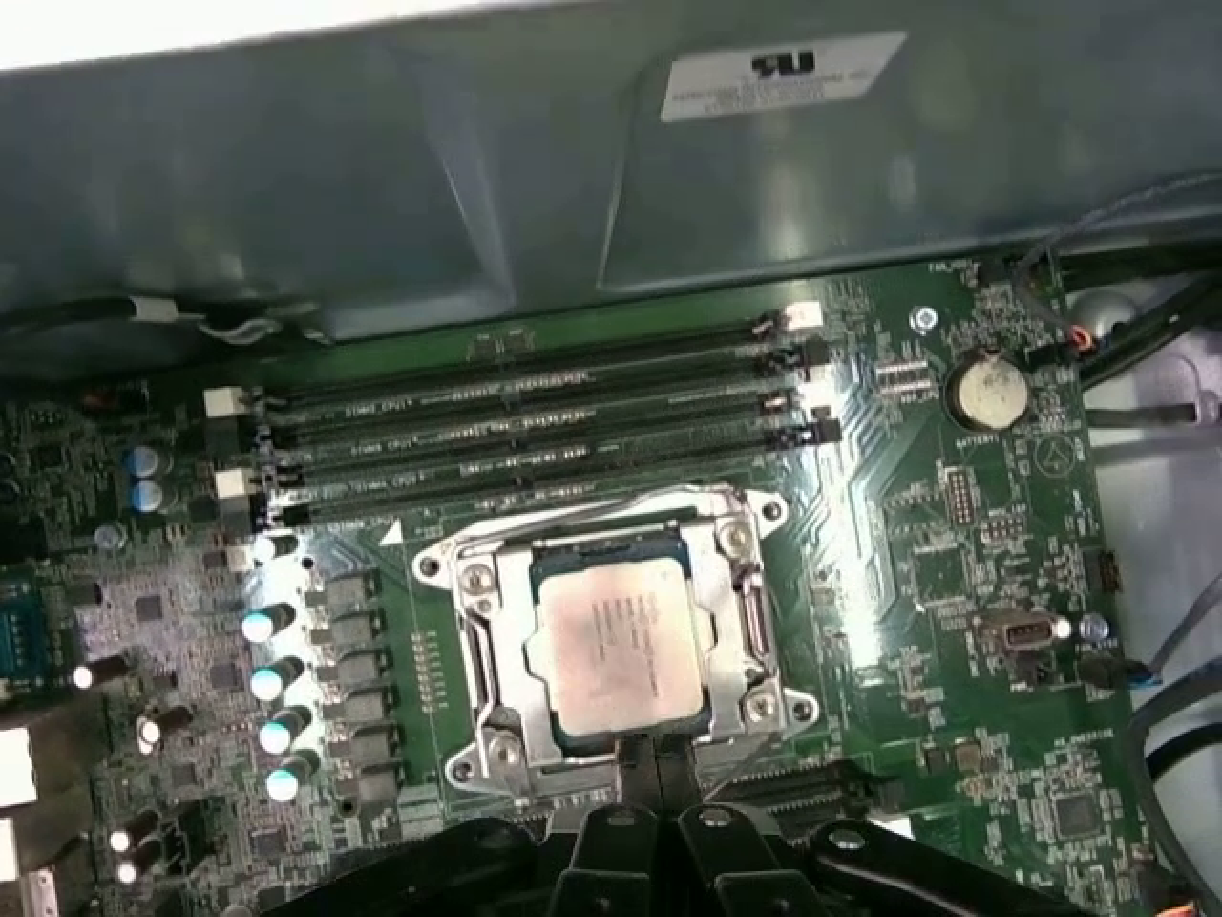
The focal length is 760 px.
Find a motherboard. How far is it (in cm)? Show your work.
Pixel: (367, 591)
Edge pixels: (70, 694), (1117, 578)
Apparent span = √((1117 − 70)² + (694 − 578)²) = 1053 px
Real span ≈ 28.7 cm
Distance from the camera = focal length × real span ÷ apparent span = 760 × 28.7 ÷ 1053 = 20.7 cm
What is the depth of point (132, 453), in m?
0.194
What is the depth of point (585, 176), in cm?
12.5
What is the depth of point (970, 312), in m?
0.217
